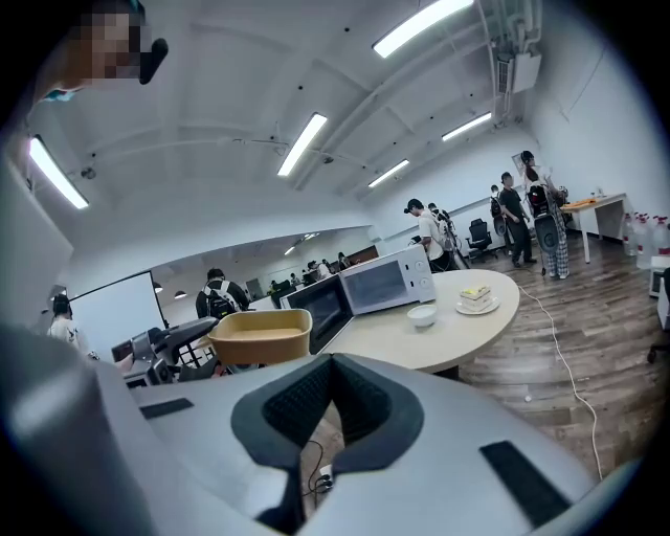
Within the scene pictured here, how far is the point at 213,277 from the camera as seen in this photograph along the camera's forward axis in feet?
4.852

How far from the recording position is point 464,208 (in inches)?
134.79

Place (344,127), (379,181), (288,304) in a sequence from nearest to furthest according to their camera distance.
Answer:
(288,304) < (344,127) < (379,181)

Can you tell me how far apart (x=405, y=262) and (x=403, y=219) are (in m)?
4.655

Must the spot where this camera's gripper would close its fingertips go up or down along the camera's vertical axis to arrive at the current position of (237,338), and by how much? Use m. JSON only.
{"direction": "down", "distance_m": 0.067}

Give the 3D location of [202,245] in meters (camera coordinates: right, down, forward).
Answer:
(-2.353, -0.462, 2.292)

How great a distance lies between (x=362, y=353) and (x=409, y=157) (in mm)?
5301

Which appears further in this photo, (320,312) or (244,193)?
(244,193)

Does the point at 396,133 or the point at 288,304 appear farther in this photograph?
the point at 396,133

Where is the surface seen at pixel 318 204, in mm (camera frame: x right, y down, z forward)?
(-472, -1848, 4151)

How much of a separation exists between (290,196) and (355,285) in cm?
369.8

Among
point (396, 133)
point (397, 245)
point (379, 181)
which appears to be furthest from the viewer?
point (397, 245)

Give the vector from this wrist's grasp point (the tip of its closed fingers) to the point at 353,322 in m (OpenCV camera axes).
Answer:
(0.091, 0.194, 0.629)

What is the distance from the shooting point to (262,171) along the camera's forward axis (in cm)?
289.9

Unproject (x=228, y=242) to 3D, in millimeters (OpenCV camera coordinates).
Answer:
(-2005, -549, 2610)

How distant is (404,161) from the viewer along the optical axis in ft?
10.250

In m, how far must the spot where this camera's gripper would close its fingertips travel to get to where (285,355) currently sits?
0.136

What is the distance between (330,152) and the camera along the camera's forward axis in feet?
9.342

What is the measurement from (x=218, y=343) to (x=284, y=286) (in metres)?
2.986

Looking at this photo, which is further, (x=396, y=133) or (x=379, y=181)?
(x=379, y=181)

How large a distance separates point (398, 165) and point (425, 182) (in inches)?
52.26

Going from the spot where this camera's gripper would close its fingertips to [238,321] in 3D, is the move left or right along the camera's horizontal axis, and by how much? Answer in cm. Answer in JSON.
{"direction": "left", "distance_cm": 18.2}

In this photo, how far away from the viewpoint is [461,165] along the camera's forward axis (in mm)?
3134

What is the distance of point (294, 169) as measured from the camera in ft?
10.445

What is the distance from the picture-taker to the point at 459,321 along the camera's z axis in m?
0.397

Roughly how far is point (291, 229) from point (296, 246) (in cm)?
169.2

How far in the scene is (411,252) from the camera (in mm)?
608
